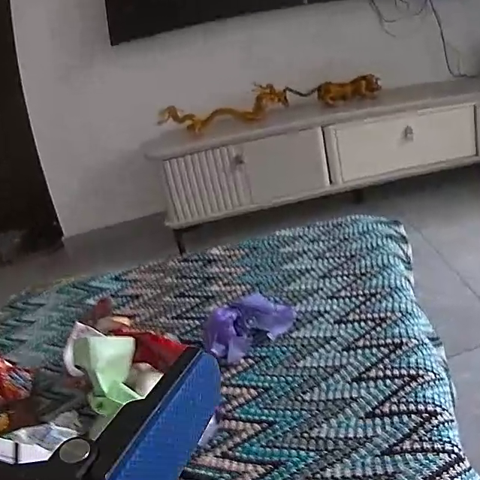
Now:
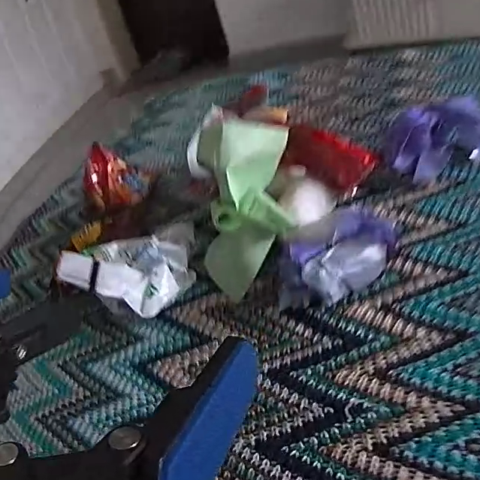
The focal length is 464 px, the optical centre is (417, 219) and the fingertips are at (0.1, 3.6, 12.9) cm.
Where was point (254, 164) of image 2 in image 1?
[113, 364]
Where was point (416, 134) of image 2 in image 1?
[223, 328]
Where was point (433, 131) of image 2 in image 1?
[235, 324]
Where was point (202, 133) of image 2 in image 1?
[73, 343]
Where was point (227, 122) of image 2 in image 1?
[90, 335]
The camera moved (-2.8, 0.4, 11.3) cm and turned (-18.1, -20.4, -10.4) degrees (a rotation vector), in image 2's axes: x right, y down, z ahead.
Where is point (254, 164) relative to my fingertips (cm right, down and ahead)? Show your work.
In image 1: (113, 364)
Lens distortion: too large to triangulate
Estimated depth ≈ 25.1 cm
Right of the camera ≈ -9.3 cm
Down from the camera ≈ -3.2 cm
From the fingertips = (right, down, depth) - fingertips = (-9.3, -3.2, 25.1) - (0.1, 3.6, 12.9) = (-9.4, -6.8, 12.2) cm
Between the fingers? no
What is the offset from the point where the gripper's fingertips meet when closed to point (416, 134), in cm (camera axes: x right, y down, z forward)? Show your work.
In image 1: (223, 328)
Lens distortion: too large to triangulate
Estimated depth ≈ 29.6 cm
Right of the camera = (x - centre x) · depth / focal length = (416 - 417) · 29.6 / 464 = -0.1 cm
Down from the camera = (y - centre y) · depth / focal length = (134 - 219) · 29.6 / 464 = -5.4 cm
From the fingertips = (right, down, depth) - fingertips = (-0.1, -5.4, 29.6) - (0.1, 3.6, 12.9) = (-0.2, -9.0, 16.7) cm
Between the fingers? no
